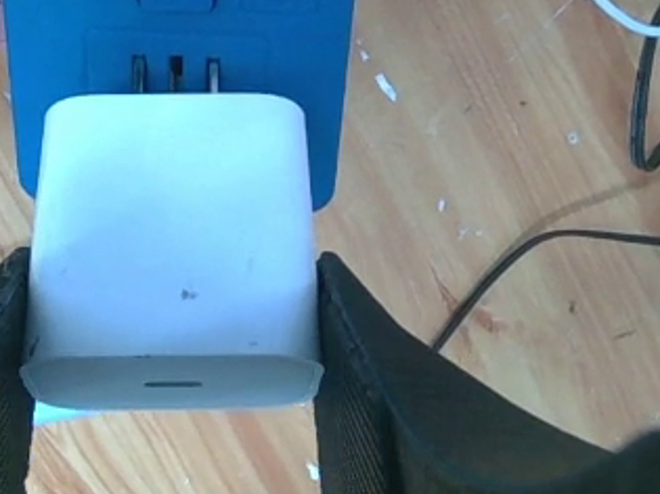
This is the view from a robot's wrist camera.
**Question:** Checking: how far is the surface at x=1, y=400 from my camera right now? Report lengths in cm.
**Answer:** 10.7

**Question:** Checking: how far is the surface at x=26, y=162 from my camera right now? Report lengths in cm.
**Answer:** 15.8

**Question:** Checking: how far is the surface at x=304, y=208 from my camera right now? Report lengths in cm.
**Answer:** 13.2

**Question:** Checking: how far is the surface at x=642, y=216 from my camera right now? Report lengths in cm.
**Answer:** 26.9

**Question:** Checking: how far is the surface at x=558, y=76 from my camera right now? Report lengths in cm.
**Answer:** 25.0

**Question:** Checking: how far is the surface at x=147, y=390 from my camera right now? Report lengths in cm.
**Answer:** 12.6

